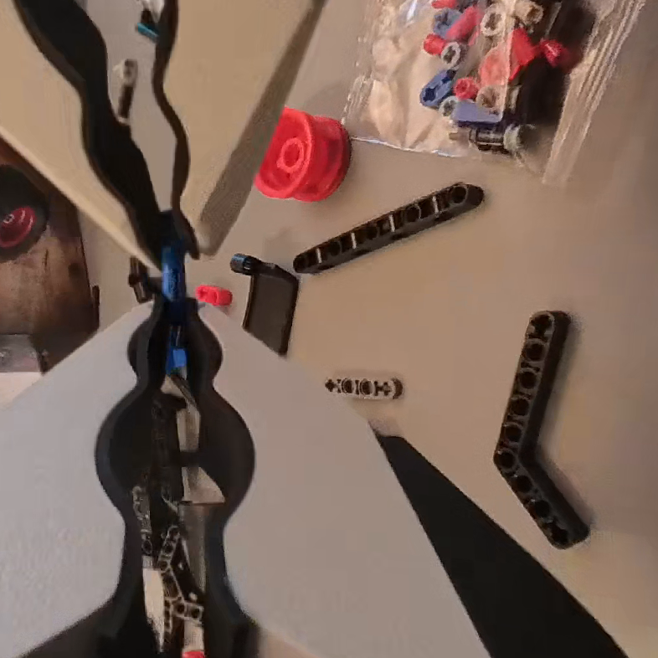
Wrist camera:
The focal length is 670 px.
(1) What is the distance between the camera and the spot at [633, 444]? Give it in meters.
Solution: 0.195 meters.
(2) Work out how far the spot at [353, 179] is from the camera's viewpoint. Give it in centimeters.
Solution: 25.3 centimeters.
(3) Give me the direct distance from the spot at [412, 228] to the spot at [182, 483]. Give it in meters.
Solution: 0.158 meters.
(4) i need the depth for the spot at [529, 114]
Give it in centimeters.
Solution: 20.8 centimeters.
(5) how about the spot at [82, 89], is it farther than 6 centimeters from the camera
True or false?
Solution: True.
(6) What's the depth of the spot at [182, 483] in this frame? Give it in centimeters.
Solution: 30.4 centimeters.
